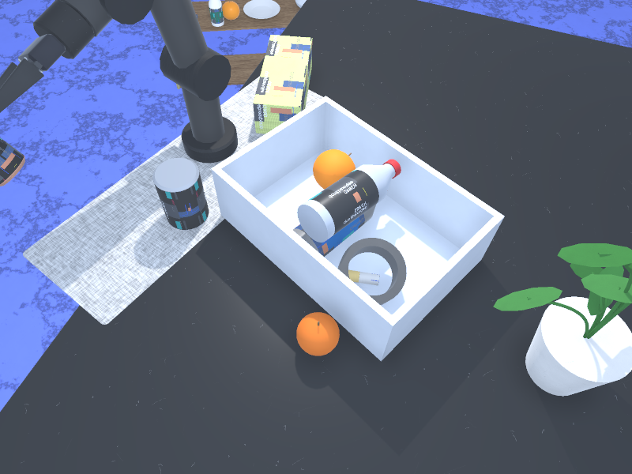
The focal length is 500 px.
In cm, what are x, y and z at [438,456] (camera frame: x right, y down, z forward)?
(16.4, 29.3, 67.2)

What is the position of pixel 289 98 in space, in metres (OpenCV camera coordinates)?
(-0.051, -0.267, 0.969)

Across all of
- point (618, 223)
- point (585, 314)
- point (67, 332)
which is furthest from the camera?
point (618, 223)

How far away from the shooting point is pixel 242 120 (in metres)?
1.043

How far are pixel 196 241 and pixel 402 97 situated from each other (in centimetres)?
55.4

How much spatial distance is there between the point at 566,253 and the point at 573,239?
0.448m

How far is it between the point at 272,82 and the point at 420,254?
1.474 ft

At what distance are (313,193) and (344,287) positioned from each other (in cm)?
28.5

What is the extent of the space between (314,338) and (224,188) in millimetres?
281

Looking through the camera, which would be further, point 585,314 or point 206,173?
point 206,173

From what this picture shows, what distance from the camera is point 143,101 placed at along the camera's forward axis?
2.492 m

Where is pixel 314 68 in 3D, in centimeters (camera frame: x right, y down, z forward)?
(-0.5, -38.6, 114.9)

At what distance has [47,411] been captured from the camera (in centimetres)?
69.5

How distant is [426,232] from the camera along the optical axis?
882 mm

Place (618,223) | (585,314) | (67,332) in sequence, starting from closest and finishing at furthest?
1. (585,314)
2. (67,332)
3. (618,223)

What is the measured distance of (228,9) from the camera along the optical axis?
90.49 inches

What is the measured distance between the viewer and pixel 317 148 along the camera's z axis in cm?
98.0

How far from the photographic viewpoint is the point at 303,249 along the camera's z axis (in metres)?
0.716

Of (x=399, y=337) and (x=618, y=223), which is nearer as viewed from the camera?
(x=399, y=337)

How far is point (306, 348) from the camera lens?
71.9 centimetres

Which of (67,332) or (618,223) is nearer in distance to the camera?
(67,332)

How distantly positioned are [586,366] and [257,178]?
579 mm

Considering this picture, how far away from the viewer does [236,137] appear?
3.213ft
